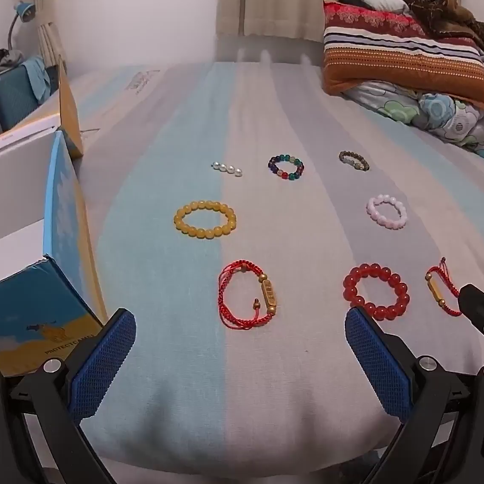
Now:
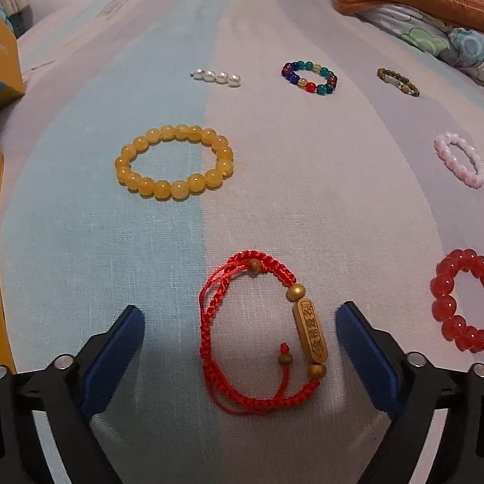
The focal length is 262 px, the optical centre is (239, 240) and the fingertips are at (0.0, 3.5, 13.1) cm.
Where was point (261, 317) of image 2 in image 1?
[246, 288]
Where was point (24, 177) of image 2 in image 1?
[110, 218]
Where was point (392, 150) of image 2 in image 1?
[330, 212]
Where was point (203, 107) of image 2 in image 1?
[220, 190]
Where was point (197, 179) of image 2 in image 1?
[218, 229]
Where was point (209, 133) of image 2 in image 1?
[224, 206]
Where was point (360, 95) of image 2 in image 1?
[317, 178]
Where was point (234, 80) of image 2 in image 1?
[238, 172]
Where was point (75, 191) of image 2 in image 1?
[150, 230]
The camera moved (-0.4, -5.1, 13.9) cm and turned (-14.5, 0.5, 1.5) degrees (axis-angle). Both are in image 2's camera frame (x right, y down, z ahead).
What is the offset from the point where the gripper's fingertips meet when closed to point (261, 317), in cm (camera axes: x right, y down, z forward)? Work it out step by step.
Same point in image 1: (246, 288)
Lens distortion: small
Corrected for the turn = (246, 288) rotated by (14.5, -0.5, -1.5) degrees = (244, 221)
Shift in y = 221 - 317 = -96 px
Pixels from centre = 221 - 240 = -19 px
Depth = (focal length × move down - pixels from centre × move ahead) / shift = (262 × (-5.1) - (-19) × 13.9) / (-96) = (-1336.2 - (-264.1)) / (-96) = -1072.1 / (-96) = 11.2 cm
Right of the camera = (x - centre x) × depth / focal length = (261 - 239) × 11.2 / 262 = 0.9 cm
Down from the camera = (y - centre y) × depth / focal length = (317 - 240) × 11.2 / 262 = 3.3 cm
Offset = (right, down, depth) - fingertips = (0.9, 3.3, 11.2) - (0.0, 3.5, 13.1) = (0.9, -0.2, -1.9) cm
Between the fingers? yes
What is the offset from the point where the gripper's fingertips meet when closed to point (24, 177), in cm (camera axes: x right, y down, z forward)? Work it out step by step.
Same point in image 1: (110, 218)
Lens distortion: too large to triangulate
Depth by eye ≈ 14.6 cm
Right of the camera ≈ -16.4 cm
Down from the camera ≈ -4.8 cm
Offset = (right, down, depth) - fingertips = (-16.4, -4.8, 14.6) - (0.0, 3.5, 13.1) = (-16.4, -8.3, 1.5) cm
Between the fingers? no
